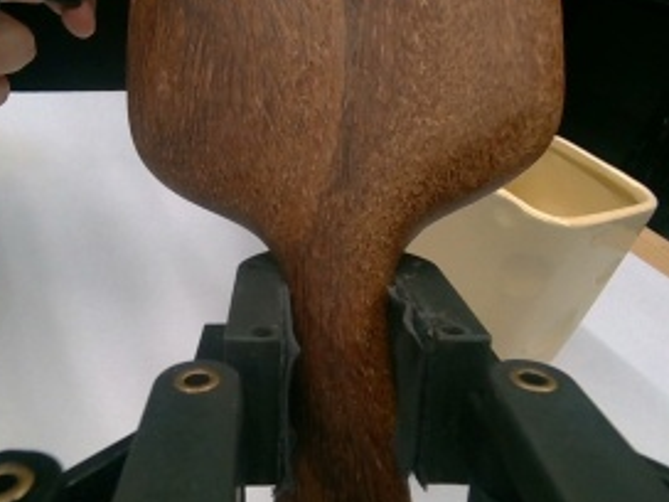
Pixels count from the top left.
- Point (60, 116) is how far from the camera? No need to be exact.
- 411 mm
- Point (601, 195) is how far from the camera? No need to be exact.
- 259 mm
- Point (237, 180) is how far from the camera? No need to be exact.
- 88 mm
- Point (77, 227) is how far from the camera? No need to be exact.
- 311 mm
